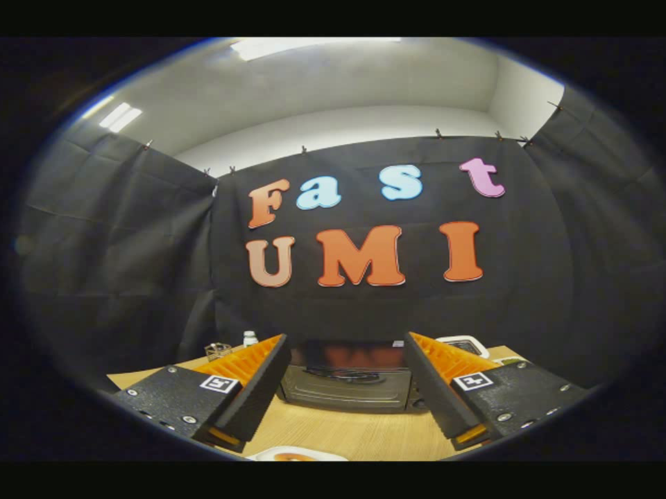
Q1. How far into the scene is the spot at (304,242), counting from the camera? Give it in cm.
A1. 112.8

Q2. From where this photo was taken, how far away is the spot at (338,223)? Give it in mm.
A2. 1073

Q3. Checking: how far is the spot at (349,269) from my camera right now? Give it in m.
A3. 1.020

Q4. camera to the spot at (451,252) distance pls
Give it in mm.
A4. 870

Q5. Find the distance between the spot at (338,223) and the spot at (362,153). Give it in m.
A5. 0.467

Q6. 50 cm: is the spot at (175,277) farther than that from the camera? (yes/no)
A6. yes

